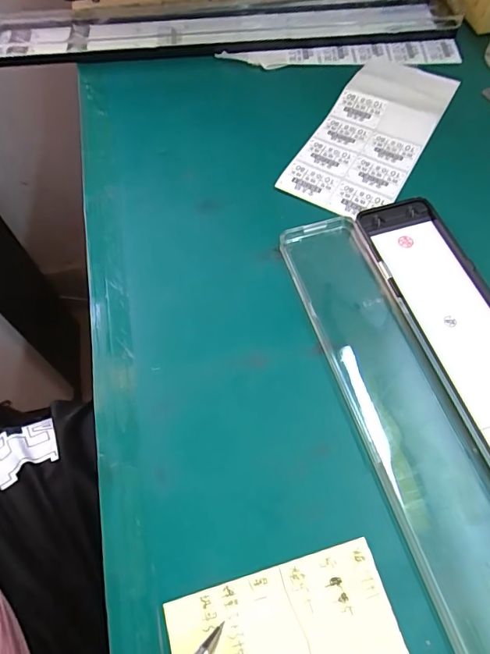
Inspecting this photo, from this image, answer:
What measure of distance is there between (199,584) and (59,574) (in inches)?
7.99

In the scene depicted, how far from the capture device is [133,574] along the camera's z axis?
0.700ft

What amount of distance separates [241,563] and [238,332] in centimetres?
13.1

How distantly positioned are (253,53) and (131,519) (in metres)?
0.42

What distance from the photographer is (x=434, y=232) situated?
308mm

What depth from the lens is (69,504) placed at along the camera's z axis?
1.231 feet

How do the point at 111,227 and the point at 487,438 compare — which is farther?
the point at 111,227

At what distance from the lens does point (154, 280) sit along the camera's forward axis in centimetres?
29.8

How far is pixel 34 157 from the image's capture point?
792 mm

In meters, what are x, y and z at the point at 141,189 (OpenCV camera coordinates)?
(-0.080, -0.107, 0.338)

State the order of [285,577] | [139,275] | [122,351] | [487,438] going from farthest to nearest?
[139,275] > [122,351] > [487,438] > [285,577]

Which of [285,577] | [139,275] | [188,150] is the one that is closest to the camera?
[285,577]

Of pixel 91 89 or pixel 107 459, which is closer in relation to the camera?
pixel 107 459

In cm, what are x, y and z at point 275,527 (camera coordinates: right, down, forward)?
(1.6, 10.2, 22.2)

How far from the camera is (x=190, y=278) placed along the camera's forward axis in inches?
11.74

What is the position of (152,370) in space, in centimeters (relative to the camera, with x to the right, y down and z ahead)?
(-5.6, 2.6, 26.4)

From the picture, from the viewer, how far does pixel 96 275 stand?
301mm

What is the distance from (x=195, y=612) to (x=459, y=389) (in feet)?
0.60

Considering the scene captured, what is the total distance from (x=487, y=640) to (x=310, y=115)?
36.7 cm

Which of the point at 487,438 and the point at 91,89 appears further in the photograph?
the point at 91,89

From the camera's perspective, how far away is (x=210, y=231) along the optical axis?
31.9 cm

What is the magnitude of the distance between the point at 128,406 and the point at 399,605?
0.556ft

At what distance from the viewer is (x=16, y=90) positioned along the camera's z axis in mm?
680
